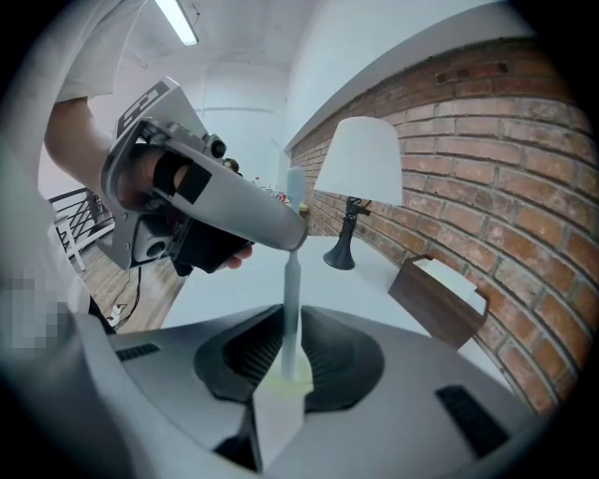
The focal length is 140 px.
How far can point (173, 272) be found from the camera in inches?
47.00

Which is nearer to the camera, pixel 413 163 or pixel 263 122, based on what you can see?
pixel 413 163

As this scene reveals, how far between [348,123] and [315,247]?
1.228 ft

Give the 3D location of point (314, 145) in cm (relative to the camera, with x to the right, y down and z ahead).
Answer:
(17.6, -82.9, 112.4)

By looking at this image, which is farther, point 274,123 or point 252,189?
point 274,123

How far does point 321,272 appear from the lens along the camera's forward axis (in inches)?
14.07

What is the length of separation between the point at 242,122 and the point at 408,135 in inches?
94.82

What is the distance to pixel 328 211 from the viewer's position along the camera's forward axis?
0.916 m

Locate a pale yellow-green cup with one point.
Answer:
(292, 382)

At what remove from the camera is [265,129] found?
191.4 cm

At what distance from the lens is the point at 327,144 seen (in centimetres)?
89.9

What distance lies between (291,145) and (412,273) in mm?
1948

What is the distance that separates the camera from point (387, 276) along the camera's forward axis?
1.168 feet

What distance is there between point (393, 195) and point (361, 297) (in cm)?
22.3

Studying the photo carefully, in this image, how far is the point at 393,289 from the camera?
0.278 m

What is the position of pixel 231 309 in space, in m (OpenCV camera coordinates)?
(-0.112, 0.126, 0.219)

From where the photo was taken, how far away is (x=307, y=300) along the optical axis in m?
0.269
